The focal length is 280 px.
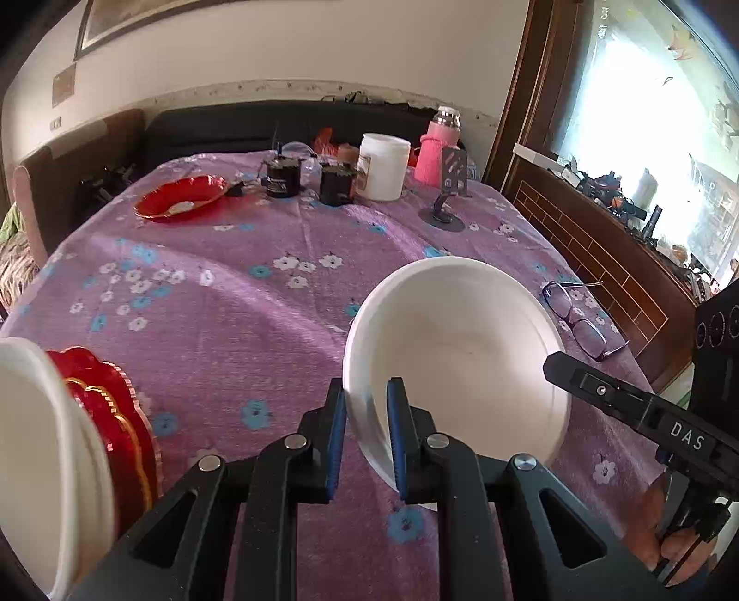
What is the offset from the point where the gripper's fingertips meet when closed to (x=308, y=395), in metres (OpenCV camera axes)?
(-0.043, 0.025, 0.063)

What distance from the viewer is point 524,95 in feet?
3.578

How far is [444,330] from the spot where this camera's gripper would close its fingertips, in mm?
58

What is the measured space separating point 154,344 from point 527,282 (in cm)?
45.0

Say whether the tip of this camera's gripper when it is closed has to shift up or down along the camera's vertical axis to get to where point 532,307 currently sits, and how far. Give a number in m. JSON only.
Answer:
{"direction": "up", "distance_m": 0.037}

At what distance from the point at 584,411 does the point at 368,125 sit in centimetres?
152.2

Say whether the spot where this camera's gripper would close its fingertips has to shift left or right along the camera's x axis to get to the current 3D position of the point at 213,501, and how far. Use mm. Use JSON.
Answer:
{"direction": "left", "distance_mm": 38}

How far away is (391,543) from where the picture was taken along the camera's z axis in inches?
4.86

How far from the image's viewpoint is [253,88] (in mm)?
1169

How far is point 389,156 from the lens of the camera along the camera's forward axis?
0.411 metres

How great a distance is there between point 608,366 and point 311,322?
1.181 ft

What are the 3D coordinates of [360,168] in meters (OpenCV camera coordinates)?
(-0.014, -0.238, 0.432)

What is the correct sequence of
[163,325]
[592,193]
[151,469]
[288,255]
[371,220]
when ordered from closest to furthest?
1. [151,469]
2. [163,325]
3. [288,255]
4. [371,220]
5. [592,193]

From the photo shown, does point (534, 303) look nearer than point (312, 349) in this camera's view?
Yes

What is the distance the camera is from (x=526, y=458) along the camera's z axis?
0.212ft

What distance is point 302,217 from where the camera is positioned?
37.2 cm

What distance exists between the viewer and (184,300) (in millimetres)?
233

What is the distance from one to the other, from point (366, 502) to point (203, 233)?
34.6 centimetres

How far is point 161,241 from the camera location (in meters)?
0.289

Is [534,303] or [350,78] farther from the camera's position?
[350,78]

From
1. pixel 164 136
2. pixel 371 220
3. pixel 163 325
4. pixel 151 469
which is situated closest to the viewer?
pixel 151 469

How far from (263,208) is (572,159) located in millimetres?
1210

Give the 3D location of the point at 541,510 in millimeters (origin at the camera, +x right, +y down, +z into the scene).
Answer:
(41, 47, 45)

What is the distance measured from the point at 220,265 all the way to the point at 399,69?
172.6 centimetres

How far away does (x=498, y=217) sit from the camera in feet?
1.618

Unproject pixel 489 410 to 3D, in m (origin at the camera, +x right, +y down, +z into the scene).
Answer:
(0.069, 0.057, 0.145)

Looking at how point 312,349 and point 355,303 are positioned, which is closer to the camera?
point 312,349
